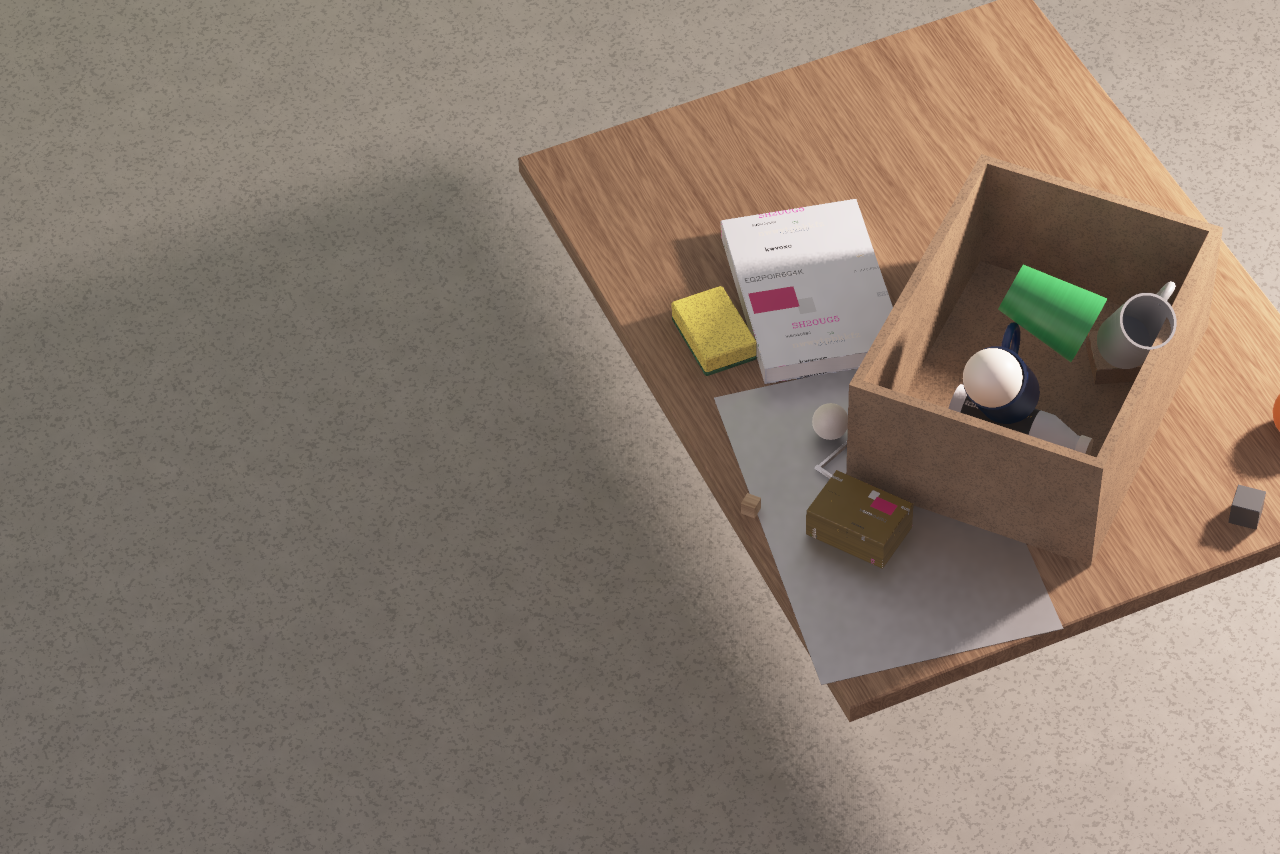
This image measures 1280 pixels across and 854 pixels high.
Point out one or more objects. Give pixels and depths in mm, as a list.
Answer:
- sponge [714, 331]: 3914 mm

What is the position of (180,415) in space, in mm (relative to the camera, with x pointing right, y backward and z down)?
(-657, -4702, -16)

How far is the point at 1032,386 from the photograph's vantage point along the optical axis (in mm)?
3733

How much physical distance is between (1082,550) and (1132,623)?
74.8 cm

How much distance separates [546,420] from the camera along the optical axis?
184.12 inches

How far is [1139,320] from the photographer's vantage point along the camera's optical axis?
379.4 cm

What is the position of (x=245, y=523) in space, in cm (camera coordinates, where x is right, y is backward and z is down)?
(-54.8, -456.8, 13.4)

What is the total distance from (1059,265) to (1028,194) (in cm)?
11.2

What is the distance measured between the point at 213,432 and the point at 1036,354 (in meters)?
1.327

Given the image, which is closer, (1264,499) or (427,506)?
(1264,499)

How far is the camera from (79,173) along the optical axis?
5.030 meters

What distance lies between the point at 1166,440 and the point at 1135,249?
0.234 m

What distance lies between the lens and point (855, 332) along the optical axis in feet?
12.828

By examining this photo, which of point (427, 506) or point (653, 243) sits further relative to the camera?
point (427, 506)

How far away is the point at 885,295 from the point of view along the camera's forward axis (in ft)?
12.952

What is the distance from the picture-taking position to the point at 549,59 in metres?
5.167

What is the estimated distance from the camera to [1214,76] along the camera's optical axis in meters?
5.100

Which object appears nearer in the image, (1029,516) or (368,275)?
(1029,516)
